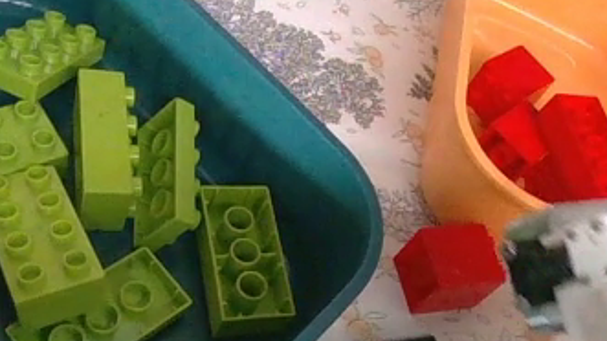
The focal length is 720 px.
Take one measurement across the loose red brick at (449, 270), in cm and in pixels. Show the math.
Real size: about 4.4 cm
Opposite edges: (437, 226), (461, 309)
Size in the image = sqrt((461 - 437)^2 + (309 - 226)^2) = 86 px
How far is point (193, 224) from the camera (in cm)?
29.8
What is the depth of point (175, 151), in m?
0.306
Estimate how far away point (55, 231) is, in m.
0.267
